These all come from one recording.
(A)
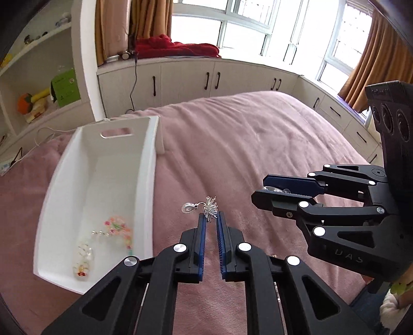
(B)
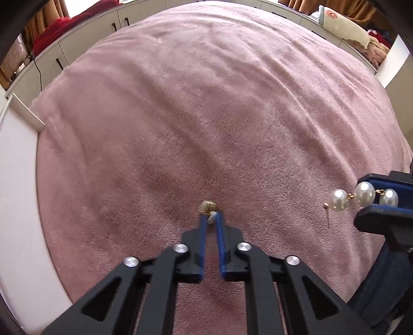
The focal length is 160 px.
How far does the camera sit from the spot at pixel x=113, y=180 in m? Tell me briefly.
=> 0.124 meters from the camera.
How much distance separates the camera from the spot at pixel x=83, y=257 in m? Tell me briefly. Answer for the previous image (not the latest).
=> Depth: 0.184 meters.
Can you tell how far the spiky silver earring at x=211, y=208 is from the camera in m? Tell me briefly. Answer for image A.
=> 0.129 meters from the camera.
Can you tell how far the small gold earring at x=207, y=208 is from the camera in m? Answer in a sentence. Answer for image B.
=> It's roughly 0.121 meters from the lens.
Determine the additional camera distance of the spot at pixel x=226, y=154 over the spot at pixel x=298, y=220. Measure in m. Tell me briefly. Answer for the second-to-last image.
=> About 0.261 meters further away.
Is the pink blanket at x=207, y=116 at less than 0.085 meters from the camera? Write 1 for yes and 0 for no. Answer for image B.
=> 0
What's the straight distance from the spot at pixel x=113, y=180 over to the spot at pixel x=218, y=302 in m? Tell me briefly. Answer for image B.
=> Best guess: 0.137 meters.
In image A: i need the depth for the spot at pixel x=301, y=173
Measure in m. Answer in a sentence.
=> The depth is 0.351 meters.
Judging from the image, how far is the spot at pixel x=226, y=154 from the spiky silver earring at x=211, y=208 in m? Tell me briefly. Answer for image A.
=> 0.241 meters or so.
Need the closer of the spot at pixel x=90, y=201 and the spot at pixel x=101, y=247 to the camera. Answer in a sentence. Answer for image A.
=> That would be the spot at pixel x=101, y=247.
